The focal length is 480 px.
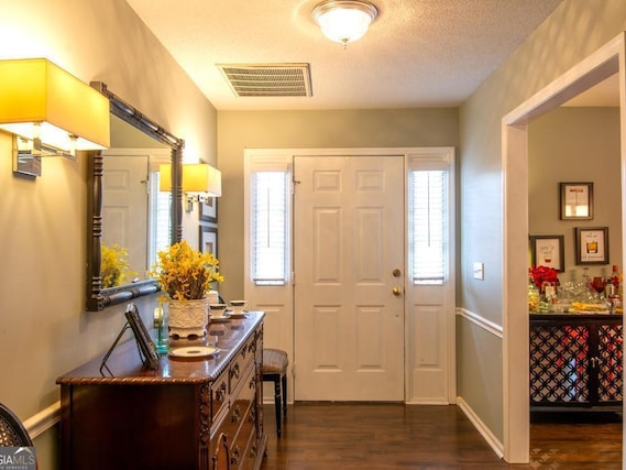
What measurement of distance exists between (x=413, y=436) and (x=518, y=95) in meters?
2.35

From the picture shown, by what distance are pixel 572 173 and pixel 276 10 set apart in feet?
9.84

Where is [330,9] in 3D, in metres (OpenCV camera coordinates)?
(0.08, -1.06, 2.26)

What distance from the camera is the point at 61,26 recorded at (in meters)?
1.69

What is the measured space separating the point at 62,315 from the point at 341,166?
277 centimetres

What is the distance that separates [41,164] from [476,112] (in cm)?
300

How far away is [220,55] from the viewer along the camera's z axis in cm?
290

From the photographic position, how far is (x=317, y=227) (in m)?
4.09

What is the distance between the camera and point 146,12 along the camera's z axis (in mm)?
2348

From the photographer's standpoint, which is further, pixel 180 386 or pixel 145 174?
pixel 145 174

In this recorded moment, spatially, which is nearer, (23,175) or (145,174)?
(23,175)

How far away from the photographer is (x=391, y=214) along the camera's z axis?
4083mm

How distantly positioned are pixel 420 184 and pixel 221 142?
173cm

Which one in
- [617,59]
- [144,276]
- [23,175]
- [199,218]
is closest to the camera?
[23,175]

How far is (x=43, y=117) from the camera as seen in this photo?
132 centimetres

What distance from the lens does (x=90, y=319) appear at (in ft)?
6.24

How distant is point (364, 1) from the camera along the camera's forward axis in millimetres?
2240

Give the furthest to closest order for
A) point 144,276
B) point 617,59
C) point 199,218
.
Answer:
point 199,218, point 144,276, point 617,59

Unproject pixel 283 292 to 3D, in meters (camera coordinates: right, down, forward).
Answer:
(-0.25, 0.48, 4.08)

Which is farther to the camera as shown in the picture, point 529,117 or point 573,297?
point 573,297

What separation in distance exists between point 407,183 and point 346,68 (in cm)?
127

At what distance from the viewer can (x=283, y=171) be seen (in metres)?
4.10

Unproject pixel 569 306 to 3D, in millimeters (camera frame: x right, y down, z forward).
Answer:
(1926, 537, 3607)
